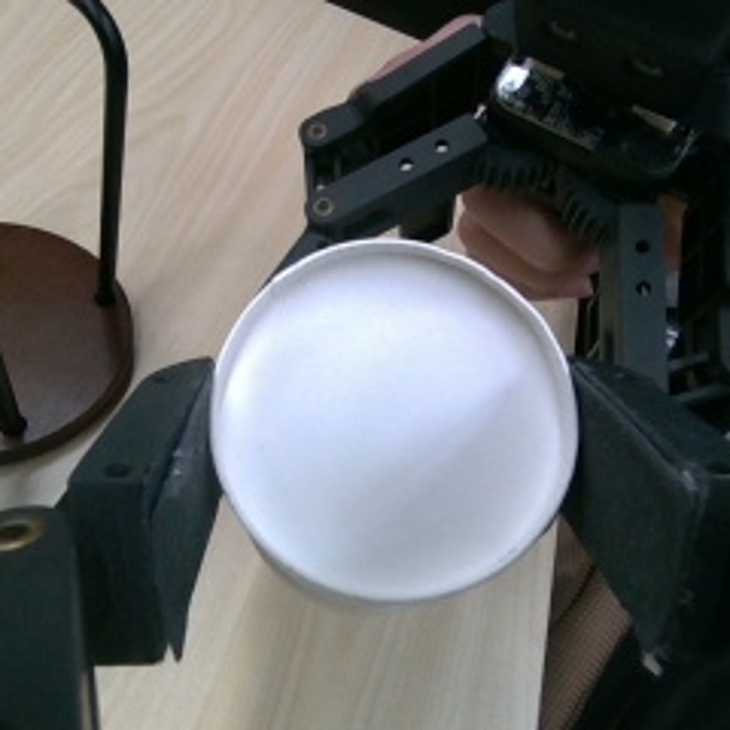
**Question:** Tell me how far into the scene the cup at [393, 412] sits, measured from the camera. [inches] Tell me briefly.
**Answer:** The cup at [393, 412] appears at a camera distance of 4 in.

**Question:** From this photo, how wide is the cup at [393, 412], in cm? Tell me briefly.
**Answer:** A gripper closing on the cup at [393, 412] needs an opening of about 5 cm.

